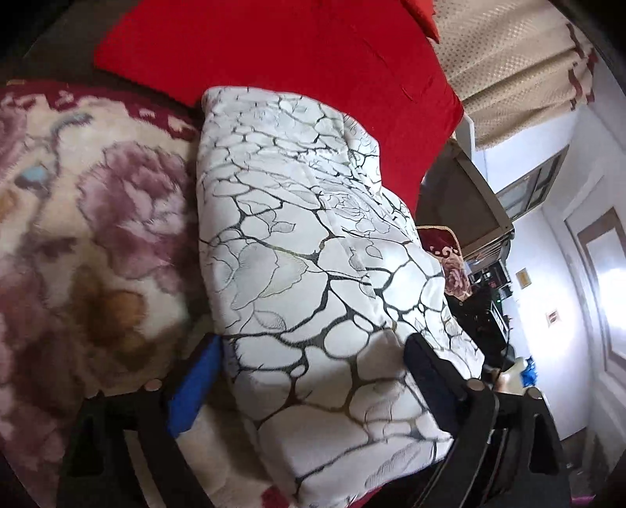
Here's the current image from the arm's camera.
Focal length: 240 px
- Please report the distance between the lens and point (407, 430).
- roughly 8.4 cm
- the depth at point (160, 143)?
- roughly 16.6 cm
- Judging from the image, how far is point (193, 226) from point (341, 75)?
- roughly 39.8 cm
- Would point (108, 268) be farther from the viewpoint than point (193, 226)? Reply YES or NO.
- NO
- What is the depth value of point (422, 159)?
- roughly 61.7 cm
